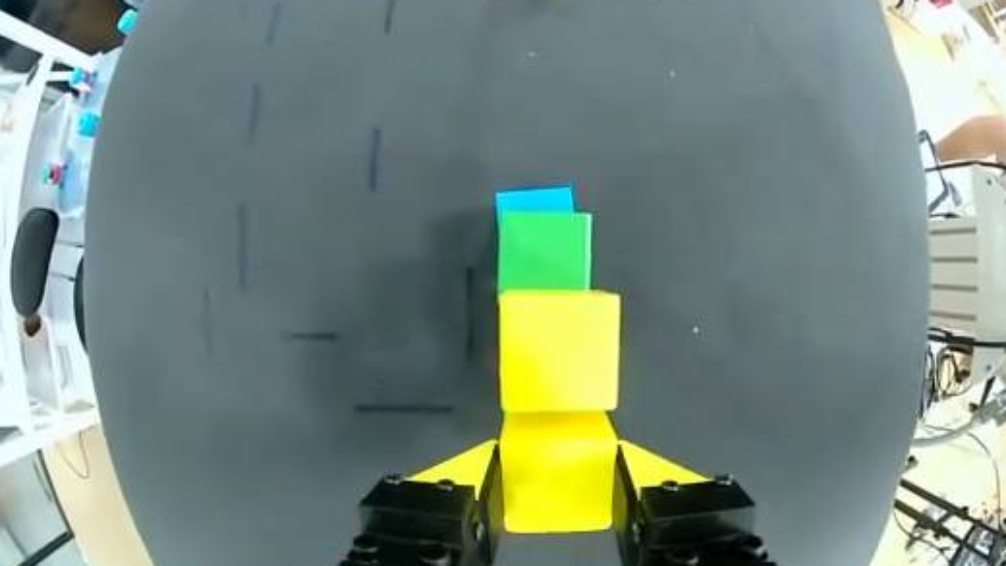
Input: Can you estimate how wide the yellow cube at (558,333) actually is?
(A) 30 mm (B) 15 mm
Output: A
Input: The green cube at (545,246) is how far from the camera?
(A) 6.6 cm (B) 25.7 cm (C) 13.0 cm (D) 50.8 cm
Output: C
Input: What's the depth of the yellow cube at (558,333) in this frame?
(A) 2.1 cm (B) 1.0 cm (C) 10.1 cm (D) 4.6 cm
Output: C
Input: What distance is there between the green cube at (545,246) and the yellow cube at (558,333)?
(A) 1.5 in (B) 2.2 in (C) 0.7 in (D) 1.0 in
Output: A
